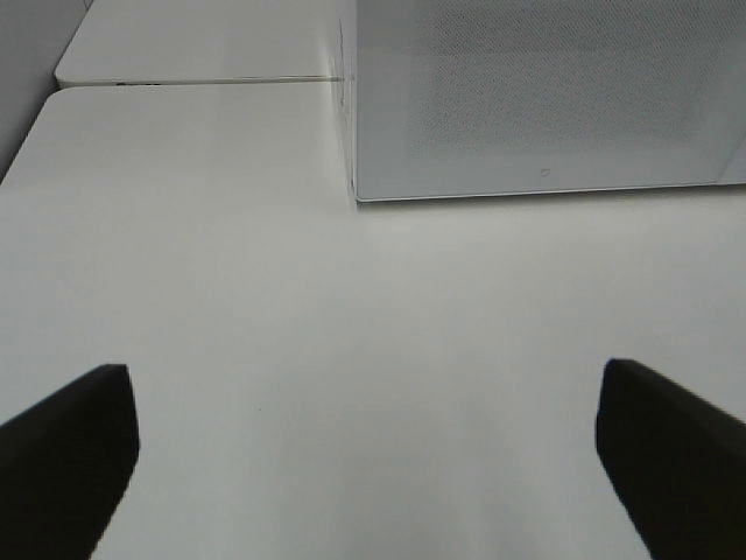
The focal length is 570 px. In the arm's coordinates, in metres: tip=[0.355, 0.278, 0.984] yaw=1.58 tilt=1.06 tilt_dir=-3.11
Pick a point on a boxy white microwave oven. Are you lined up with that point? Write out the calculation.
Boxy white microwave oven: at (474, 98)
Spot straight below the gripper: below the picture
Offset right in the picture ≈ 0.077 m
Offset up in the picture ≈ 0.314 m
Picture right, in the arm's axes = (cos(yaw), sin(yaw)) = (cos(1.58), sin(1.58)) = (-0.009, 1.000)
Picture up, in the arm's axes = (-sin(yaw), cos(yaw)) = (-1.000, -0.009)
Move = offset right * picture right + offset up * picture up = 0.077 * (-0.009, 1.000) + 0.314 * (-1.000, -0.009) = (-0.315, 0.074) m
Goal = tip + move = (0.355, 0.278) + (-0.315, 0.074) = (0.040, 0.352) m
Length of the move = sqrt((-0.315)^2 + 0.074^2) = 0.324 m
Lined up (within 0.02 m)? 0.324 >= 0.02, so no
